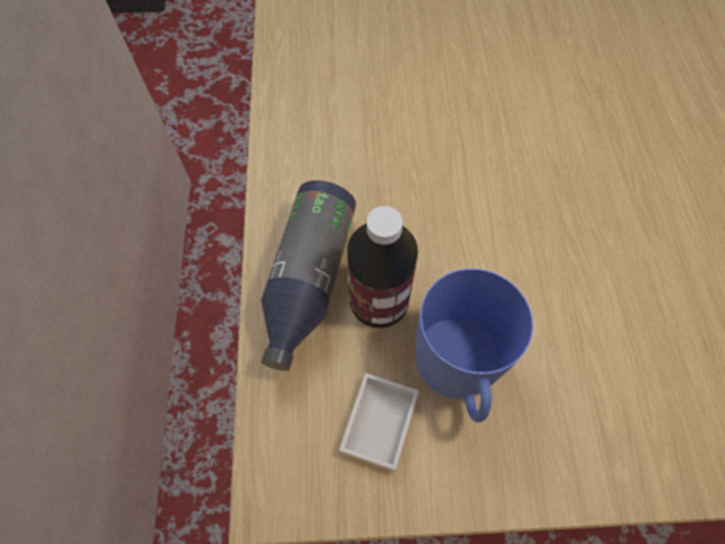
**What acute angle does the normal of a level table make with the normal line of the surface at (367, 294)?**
90°

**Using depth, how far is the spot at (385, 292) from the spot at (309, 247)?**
10.2 centimeters

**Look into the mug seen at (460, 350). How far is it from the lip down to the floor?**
11.0 centimeters

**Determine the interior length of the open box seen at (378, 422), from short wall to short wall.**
7.2 centimeters

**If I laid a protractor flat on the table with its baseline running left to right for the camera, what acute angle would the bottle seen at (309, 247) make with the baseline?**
77°

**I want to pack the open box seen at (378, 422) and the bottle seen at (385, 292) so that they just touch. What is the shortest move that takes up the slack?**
5.6 centimeters

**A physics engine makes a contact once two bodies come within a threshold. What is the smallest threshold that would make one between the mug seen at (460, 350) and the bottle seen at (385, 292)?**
2.3 centimeters

